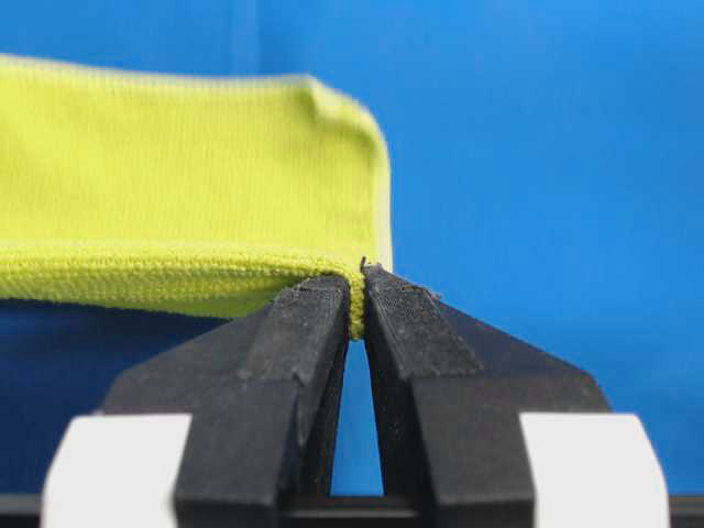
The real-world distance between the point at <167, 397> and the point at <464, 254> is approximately 17.5 centimetres.
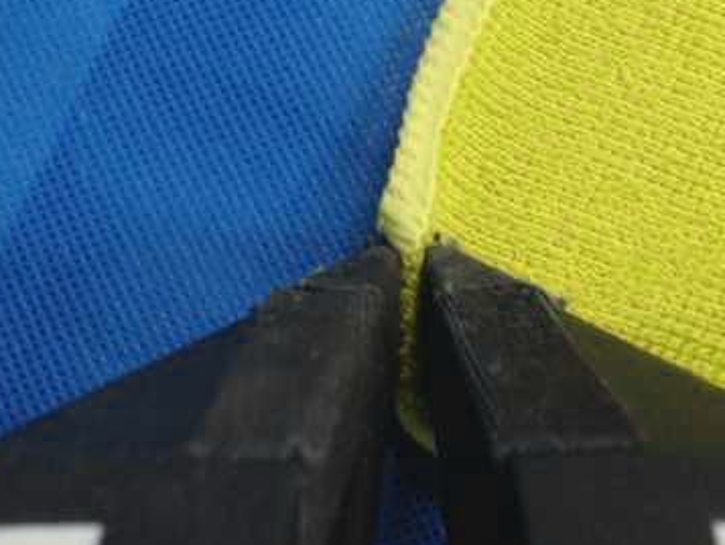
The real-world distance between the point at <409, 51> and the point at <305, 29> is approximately 1.5 centimetres.
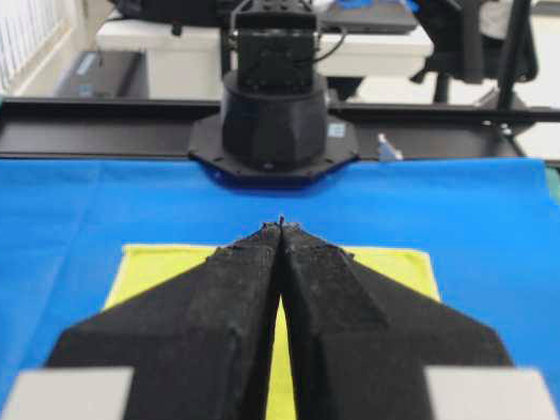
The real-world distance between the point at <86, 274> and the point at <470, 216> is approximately 38.0 centimetres.
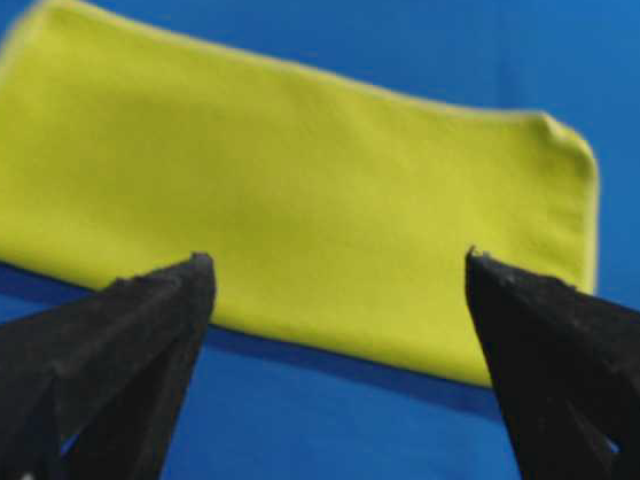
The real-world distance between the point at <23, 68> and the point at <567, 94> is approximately 28.8 centimetres.
